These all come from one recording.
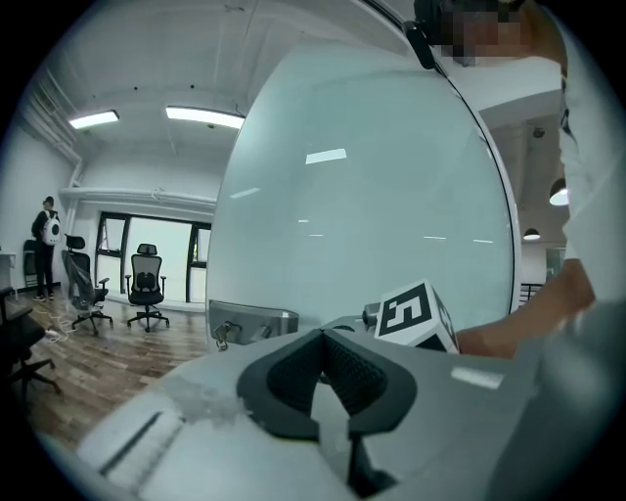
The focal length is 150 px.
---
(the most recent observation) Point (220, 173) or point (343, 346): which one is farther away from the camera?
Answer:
point (220, 173)
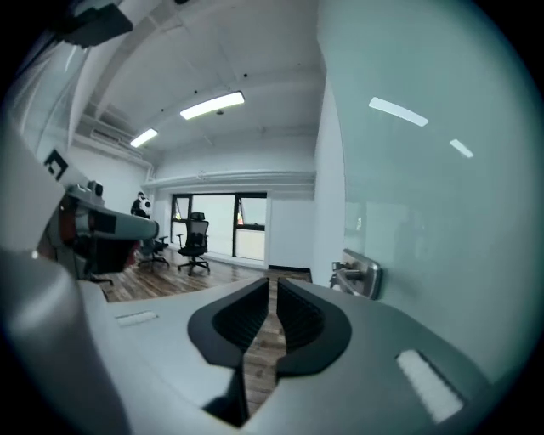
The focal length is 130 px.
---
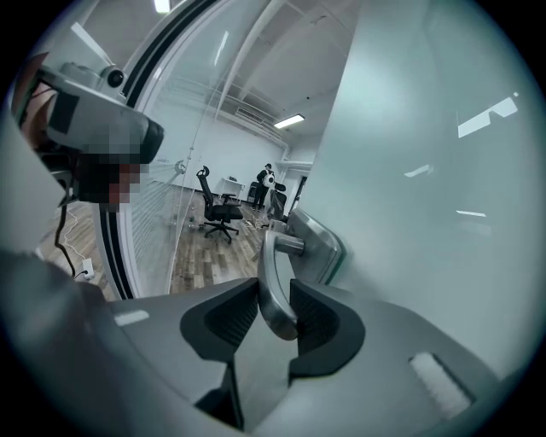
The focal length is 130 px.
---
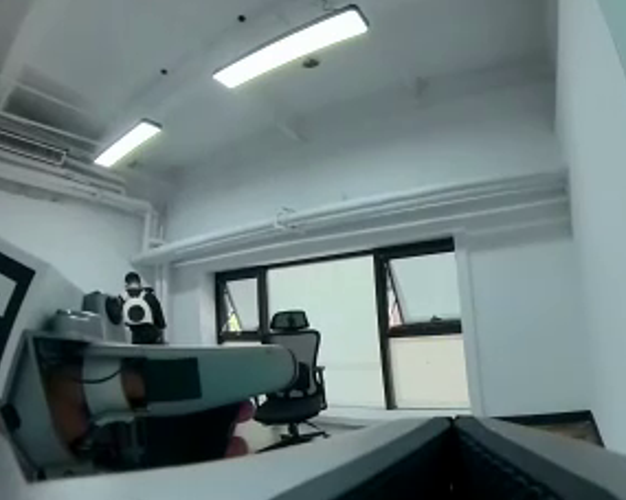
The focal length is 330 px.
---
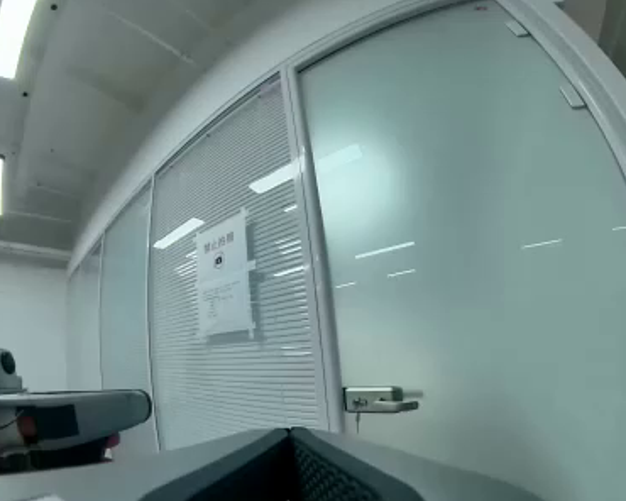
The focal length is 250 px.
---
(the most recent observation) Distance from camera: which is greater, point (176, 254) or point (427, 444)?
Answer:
point (176, 254)
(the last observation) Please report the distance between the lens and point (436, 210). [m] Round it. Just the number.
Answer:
0.7
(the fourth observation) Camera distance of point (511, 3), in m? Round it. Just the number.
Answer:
1.8
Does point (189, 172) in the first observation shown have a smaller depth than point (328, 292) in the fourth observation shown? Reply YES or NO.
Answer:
YES
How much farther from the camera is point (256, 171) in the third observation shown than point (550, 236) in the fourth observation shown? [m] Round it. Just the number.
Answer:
2.4
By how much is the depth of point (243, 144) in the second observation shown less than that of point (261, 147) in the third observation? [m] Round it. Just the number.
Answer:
1.5
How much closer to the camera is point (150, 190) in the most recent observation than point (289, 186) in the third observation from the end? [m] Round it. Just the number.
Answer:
3.1
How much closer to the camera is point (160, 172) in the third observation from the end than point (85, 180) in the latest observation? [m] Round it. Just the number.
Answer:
2.4
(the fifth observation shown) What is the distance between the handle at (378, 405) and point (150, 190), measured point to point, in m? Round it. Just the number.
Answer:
1.8
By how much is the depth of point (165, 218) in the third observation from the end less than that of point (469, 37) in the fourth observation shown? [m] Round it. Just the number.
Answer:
1.4
